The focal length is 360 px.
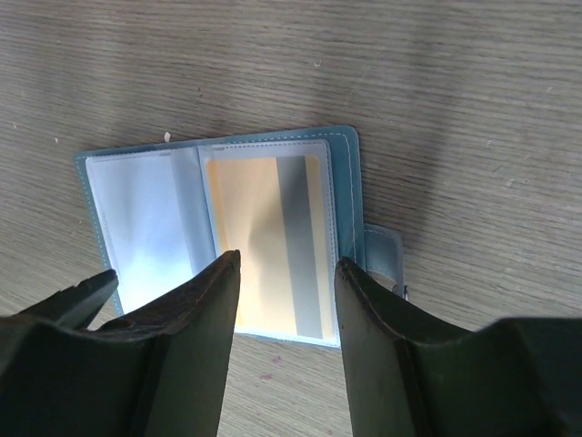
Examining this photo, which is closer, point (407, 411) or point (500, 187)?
point (407, 411)

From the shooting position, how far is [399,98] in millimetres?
131

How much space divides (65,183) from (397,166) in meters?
0.191

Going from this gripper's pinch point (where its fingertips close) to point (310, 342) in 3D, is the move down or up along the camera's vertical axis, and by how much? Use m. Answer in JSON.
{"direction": "down", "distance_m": 0.042}

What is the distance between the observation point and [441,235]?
14.0cm

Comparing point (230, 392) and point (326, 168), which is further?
point (230, 392)

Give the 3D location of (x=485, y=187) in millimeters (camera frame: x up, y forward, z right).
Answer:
(11, 129, 70)

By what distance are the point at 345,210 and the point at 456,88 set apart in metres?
0.060

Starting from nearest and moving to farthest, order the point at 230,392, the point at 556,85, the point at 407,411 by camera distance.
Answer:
1. the point at 407,411
2. the point at 556,85
3. the point at 230,392

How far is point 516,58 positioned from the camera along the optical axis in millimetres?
115

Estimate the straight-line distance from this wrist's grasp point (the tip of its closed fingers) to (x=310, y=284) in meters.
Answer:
0.020

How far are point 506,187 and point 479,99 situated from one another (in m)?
0.032

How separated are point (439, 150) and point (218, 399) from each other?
11.4 cm

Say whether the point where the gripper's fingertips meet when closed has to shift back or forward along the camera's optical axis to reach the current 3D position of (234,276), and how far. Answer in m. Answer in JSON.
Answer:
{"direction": "back", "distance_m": 0.018}

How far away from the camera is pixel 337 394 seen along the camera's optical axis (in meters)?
0.184

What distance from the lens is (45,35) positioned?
0.598 feet

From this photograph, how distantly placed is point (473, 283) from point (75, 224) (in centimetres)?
22.3

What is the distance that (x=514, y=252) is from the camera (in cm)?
13.2

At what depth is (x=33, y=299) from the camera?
26.4cm

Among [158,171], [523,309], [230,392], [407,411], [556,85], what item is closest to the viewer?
[407,411]

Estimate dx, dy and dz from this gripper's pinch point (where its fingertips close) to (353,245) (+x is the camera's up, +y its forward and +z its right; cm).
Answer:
(0.6, 0.3, 2.9)

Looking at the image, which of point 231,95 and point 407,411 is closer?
point 407,411

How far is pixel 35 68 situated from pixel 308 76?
6.18 inches

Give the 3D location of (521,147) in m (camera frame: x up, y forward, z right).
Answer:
(0.024, 0.121, 0.079)

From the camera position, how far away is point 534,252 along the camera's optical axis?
130 mm

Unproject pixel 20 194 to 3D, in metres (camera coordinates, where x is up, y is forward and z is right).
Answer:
(0.016, 0.231, -0.178)

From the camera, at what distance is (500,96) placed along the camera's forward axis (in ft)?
0.391
